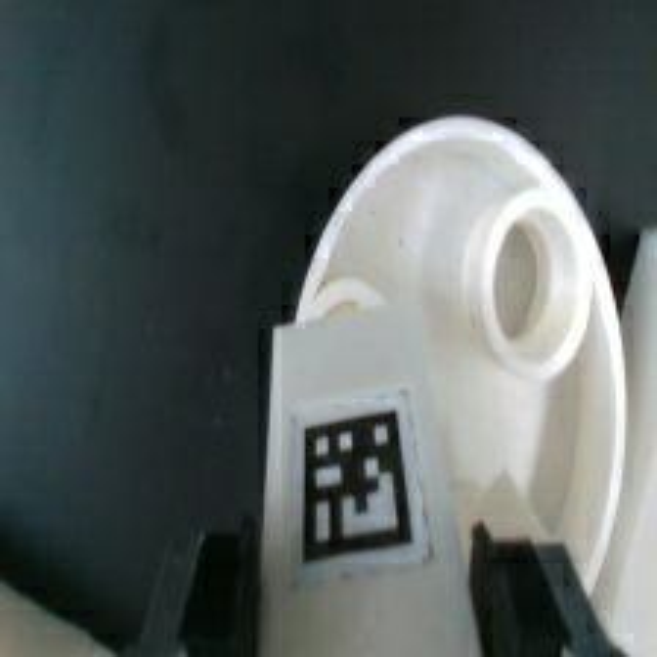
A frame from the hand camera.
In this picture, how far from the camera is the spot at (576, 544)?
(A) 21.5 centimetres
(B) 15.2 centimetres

(B) 15.2 centimetres

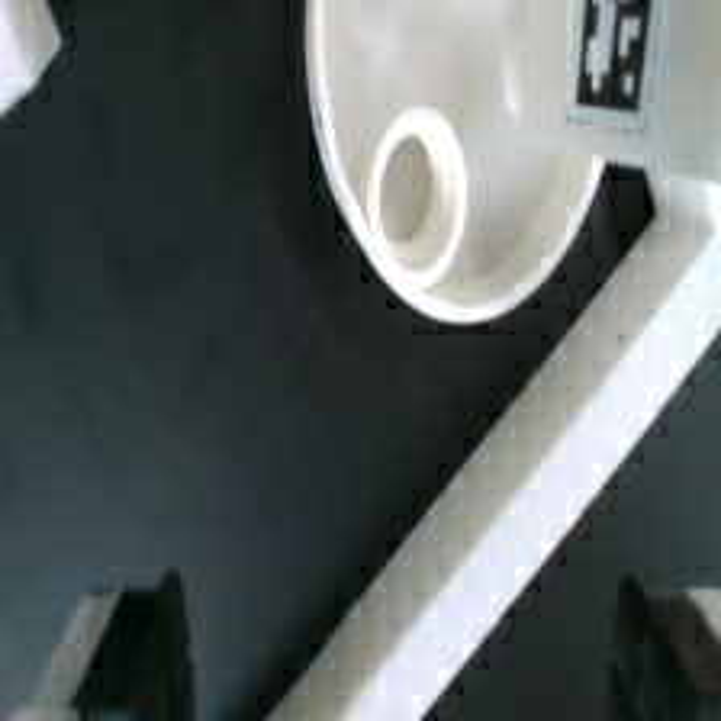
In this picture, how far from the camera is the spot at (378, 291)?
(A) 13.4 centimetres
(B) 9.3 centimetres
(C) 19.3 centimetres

(C) 19.3 centimetres

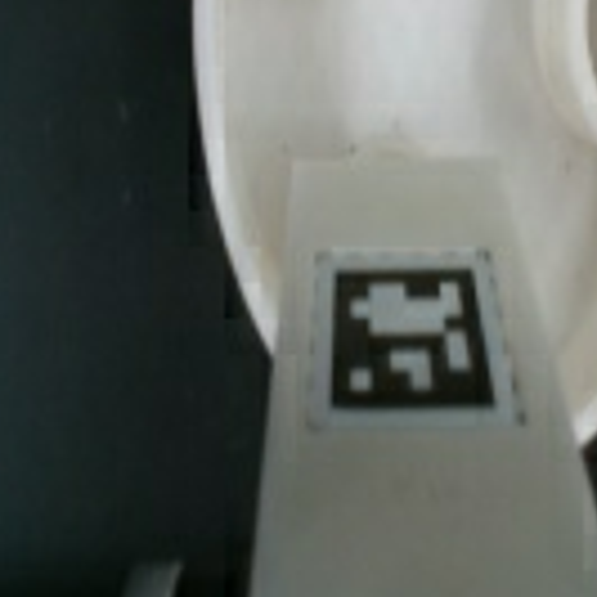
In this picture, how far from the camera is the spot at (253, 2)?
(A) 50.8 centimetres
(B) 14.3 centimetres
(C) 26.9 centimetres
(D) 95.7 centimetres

(B) 14.3 centimetres

